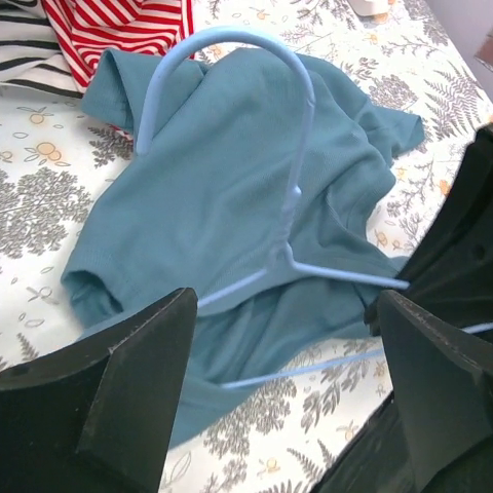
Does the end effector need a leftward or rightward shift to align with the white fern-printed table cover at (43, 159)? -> I'd say left.
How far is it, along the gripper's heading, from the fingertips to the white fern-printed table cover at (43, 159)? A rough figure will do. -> About 0.15m, forward only.
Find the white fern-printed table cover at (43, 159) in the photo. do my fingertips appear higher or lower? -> The fingertips are lower in the photo.
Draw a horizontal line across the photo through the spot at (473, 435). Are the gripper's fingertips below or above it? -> The gripper's fingertips appear above the spot at (473, 435) in the photo.
